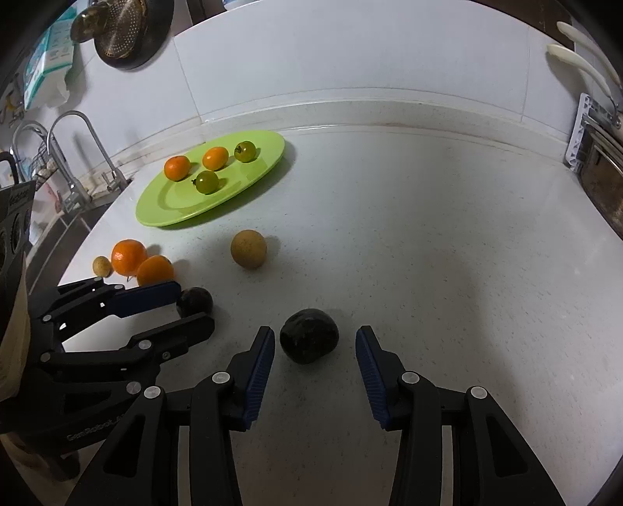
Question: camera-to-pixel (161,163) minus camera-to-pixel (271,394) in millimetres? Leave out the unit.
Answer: 275

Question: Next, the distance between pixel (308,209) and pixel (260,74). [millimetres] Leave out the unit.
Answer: 277

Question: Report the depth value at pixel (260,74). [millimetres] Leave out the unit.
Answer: 281

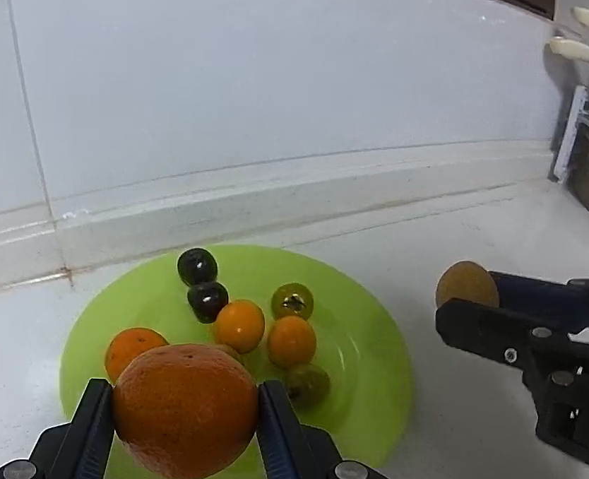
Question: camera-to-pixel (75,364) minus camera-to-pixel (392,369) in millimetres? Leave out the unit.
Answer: -34

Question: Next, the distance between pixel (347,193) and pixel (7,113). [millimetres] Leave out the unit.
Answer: 310

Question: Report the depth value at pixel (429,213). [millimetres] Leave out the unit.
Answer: 467

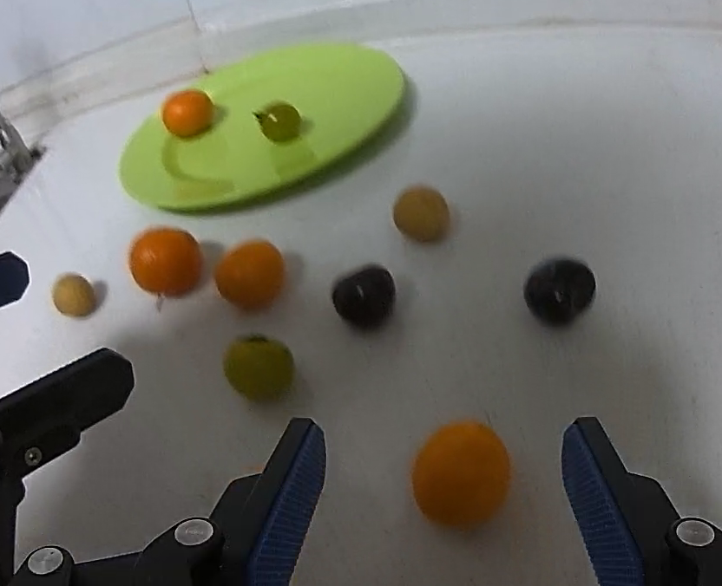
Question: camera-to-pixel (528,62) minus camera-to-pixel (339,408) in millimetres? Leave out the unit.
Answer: 166

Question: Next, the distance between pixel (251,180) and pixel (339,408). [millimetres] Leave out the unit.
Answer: 167

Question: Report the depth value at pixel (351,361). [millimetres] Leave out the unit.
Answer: 226

